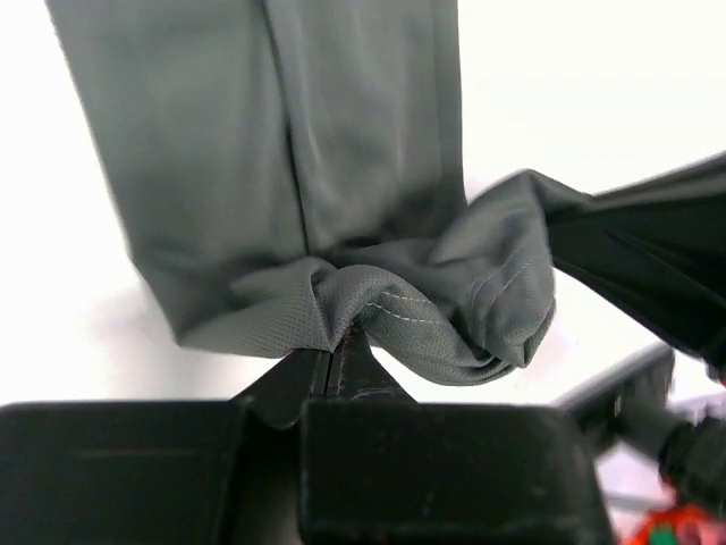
1. Measured from the camera, is the surface at (463, 144) farther than the surface at (587, 298)? Return a boolean.
false
2. Order the surface at (36, 78) and the surface at (162, 300) by distance to the camera: which is closest?
The surface at (36, 78) is closer.
3. The surface at (432, 287) — depth (inches)? A rough figure will do.
The depth is 6 inches.
4. Does the surface at (250, 153) lie beyond 10 inches of the camera? Return a boolean.
false
